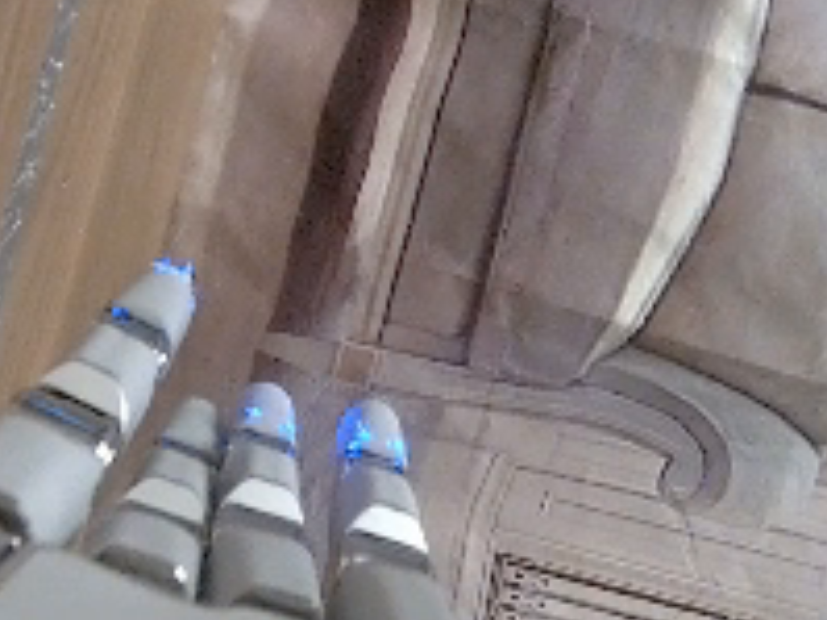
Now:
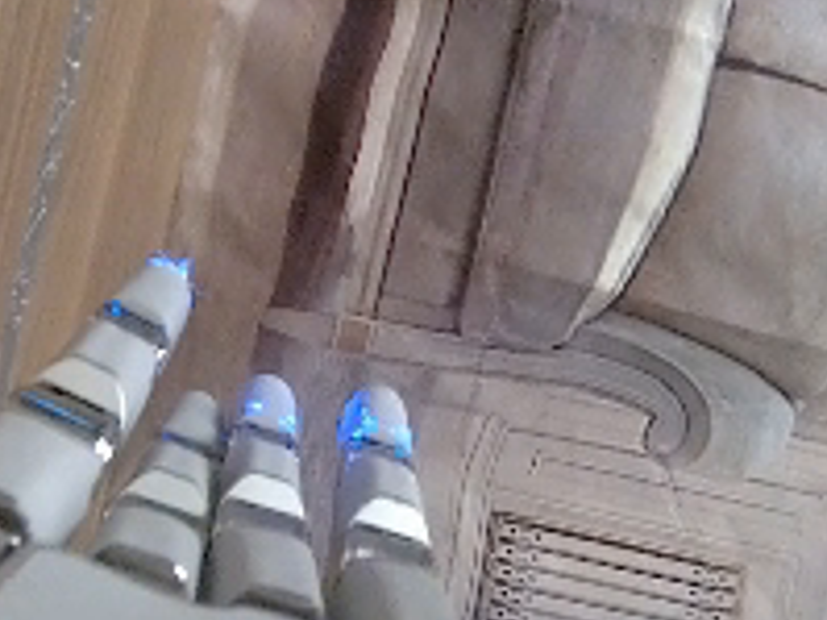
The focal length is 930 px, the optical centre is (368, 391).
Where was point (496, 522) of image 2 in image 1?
[501, 565]
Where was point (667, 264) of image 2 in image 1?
[689, 298]
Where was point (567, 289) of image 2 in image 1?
[583, 322]
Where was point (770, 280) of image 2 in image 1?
[799, 319]
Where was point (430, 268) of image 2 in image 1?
[439, 295]
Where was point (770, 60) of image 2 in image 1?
[804, 87]
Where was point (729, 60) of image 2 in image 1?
[760, 86]
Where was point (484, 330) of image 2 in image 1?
[494, 363]
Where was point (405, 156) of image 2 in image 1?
[415, 176]
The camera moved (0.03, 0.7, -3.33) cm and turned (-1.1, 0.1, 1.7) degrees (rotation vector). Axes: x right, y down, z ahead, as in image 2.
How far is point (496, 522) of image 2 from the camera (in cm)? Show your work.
Match in image 1: (501, 565)
Lens distortion: small, but non-square pixels can throw off triangulation
Estimated depth ≈ 64.5 cm
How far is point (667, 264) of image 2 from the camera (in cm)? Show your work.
Match in image 1: (689, 298)
Lens distortion: small, but non-square pixels can throw off triangulation
Estimated depth ≈ 57.9 cm
